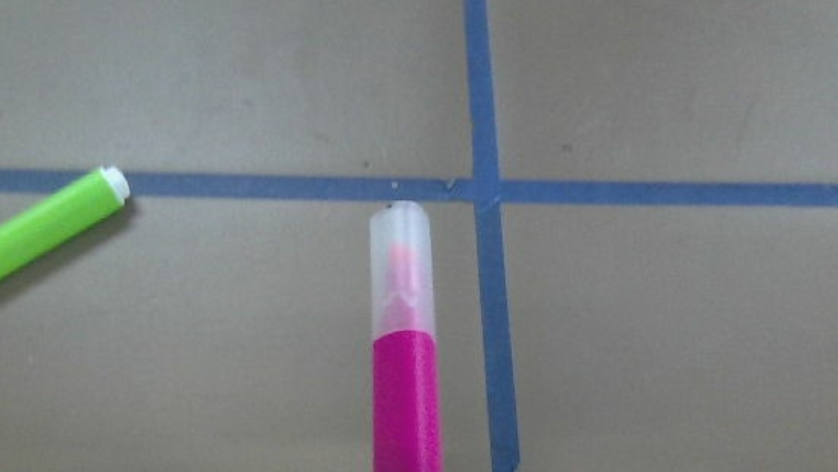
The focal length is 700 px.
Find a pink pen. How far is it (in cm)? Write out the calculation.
Position in the image: (407, 469)
Opposite edges: (373, 455), (440, 453)
Span in pixels = sqrt((440 - 373)**2 + (455 - 453)**2) = 67 px
Physical span ~ 1.5 cm
Depth = focal length * physical span / span in pixels = 700 * 1.5 / 67 = 15.7 cm
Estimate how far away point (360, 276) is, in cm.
25.5
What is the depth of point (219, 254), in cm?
25.7
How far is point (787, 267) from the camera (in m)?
0.262
